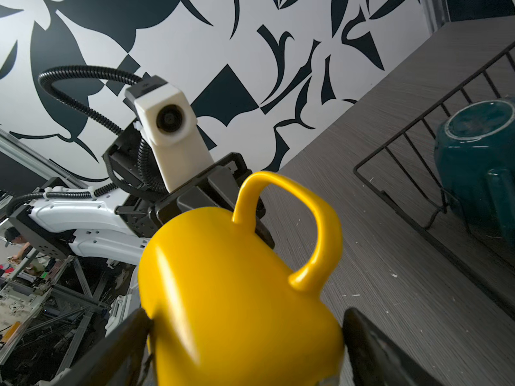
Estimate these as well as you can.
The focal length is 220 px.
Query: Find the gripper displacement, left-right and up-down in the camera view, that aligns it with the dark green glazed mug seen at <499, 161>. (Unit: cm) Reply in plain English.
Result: Move 22.0cm right and 2.8cm up to align with the dark green glazed mug seen at <499, 161>.
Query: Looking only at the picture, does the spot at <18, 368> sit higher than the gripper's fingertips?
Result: No.
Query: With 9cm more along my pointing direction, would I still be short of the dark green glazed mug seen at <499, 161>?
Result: yes
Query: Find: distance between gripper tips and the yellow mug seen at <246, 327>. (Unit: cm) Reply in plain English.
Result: roughly 2.3cm
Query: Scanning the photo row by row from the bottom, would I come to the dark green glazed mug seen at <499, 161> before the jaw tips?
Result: No.
